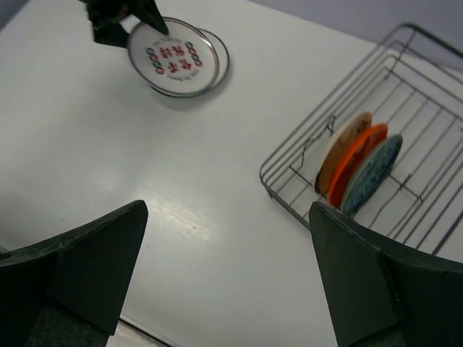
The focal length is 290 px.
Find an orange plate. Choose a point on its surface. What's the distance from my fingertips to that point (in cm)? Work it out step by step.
Where the fingertips would meet: pixel (226, 207), depth ≈ 14.9 cm
Orange plate: pixel (372, 137), depth ≈ 39.3 cm
Ahead = object depth - fingertip depth = 39.3 - 14.9 = 24.4 cm
Right of the fingertips ≈ 19.3 cm
Down from the fingertips ≈ -6.6 cm
Total distance = √(ahead² + right² + down²) = √(24.4² + 19.3² + (-6.6)²) = 31.8 cm
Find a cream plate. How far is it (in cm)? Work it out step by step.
Location: (177, 63)
Edge pixels: (140, 23), (206, 89)
Size in pixels = √((206 - 140)² + (89 - 23)²) = 93 px
True size ≈ 17.3 cm
Depth = focal length · true size / size in pixels = 290 · 17.3 / 93 = 53.9 cm
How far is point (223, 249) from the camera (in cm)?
47.4
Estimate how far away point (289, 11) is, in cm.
64.6
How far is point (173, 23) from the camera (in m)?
0.570
